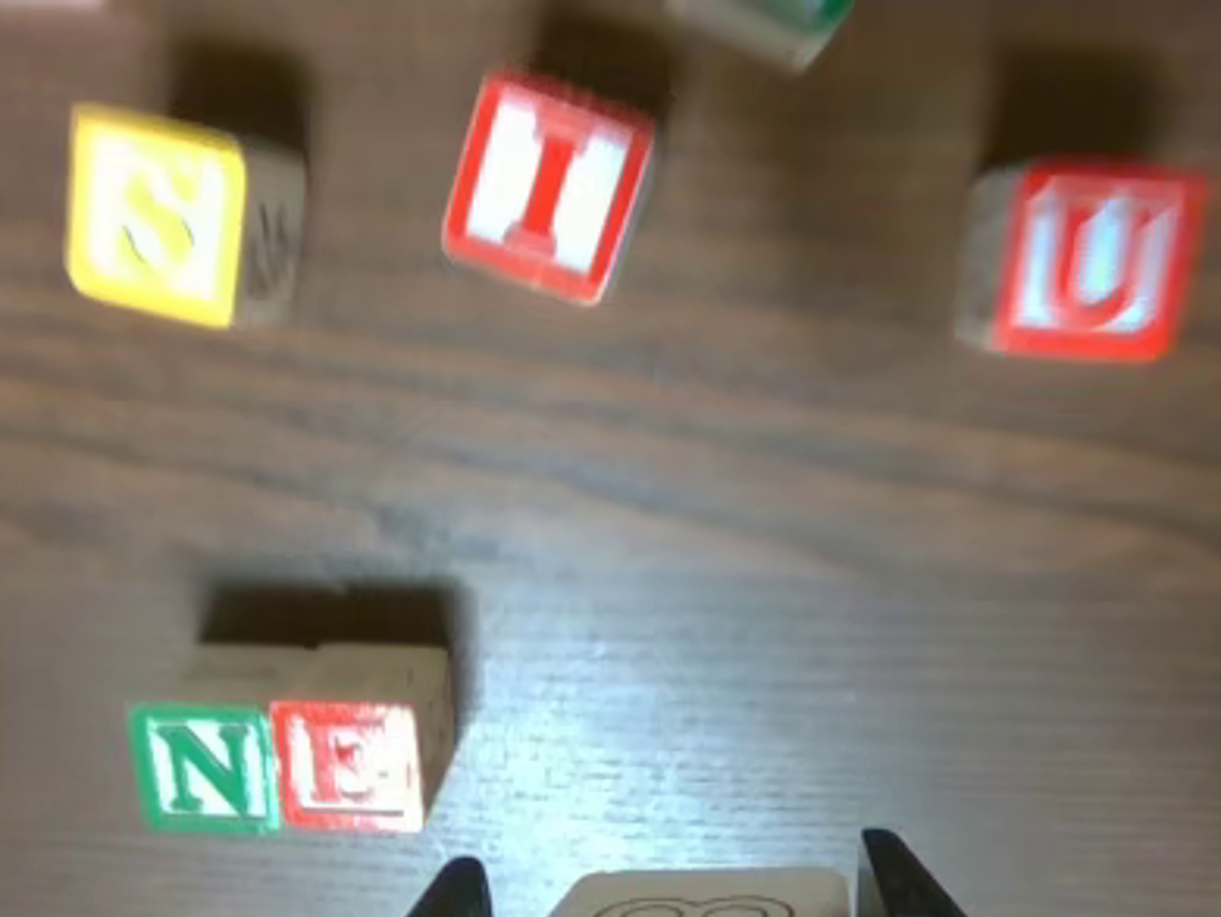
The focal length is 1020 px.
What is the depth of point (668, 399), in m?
0.212
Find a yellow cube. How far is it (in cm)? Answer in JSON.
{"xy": [186, 192], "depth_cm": 17.4}
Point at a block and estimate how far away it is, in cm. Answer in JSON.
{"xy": [561, 151], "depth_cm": 16.9}
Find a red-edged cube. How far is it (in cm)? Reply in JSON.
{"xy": [1081, 230], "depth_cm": 16.9}
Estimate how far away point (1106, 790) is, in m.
0.234
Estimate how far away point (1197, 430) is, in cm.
20.8
